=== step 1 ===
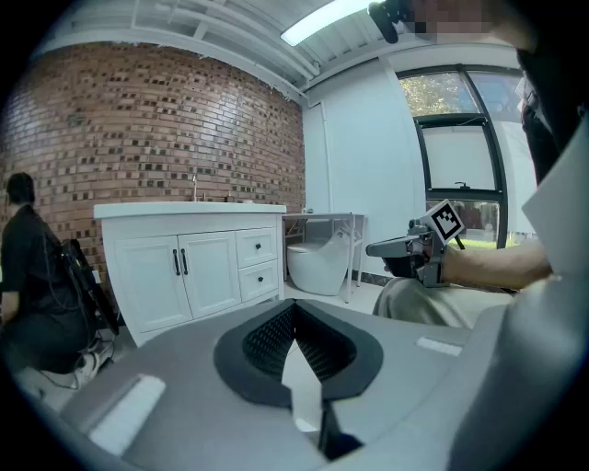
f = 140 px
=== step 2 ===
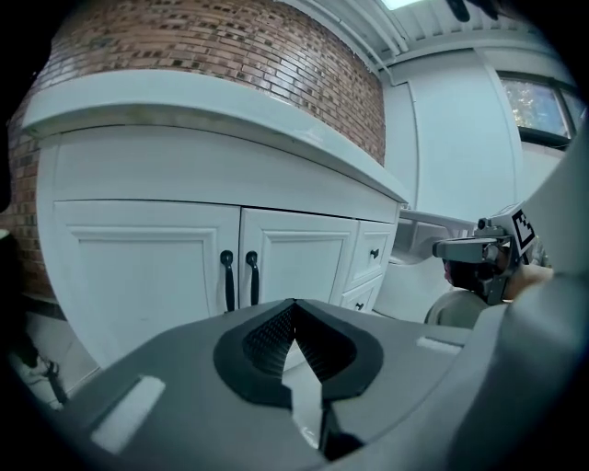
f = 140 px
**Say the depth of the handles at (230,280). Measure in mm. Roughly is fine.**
About 181 mm

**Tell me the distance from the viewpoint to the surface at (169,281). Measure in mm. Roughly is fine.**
About 146 mm

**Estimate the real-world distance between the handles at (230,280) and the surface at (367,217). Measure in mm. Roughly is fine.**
About 367 mm

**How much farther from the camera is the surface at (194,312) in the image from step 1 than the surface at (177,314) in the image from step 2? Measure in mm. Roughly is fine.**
413 mm

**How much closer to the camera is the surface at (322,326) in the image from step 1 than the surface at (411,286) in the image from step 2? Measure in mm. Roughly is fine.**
638 mm

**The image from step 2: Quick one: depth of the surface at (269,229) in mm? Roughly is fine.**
About 216 mm

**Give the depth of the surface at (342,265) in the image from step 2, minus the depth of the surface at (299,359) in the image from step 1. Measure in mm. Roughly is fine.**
-252 mm

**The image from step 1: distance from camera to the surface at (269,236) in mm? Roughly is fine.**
About 910 mm

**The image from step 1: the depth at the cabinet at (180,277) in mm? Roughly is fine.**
About 534 mm

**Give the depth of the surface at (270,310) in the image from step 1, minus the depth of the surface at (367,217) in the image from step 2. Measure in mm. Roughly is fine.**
-280 mm

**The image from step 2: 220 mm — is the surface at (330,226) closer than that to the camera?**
No

